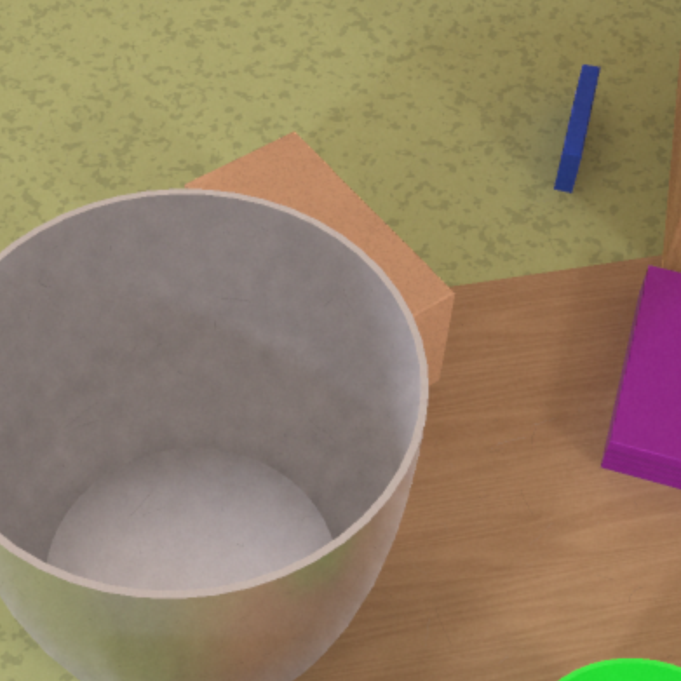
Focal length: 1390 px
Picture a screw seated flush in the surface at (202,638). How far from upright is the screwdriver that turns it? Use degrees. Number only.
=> 88
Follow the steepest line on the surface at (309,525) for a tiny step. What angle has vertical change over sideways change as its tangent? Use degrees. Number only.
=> 0
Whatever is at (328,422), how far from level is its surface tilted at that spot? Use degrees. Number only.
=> 78
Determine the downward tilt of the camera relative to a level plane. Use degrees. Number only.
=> 53
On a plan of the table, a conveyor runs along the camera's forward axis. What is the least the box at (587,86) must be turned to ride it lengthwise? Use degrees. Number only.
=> 10
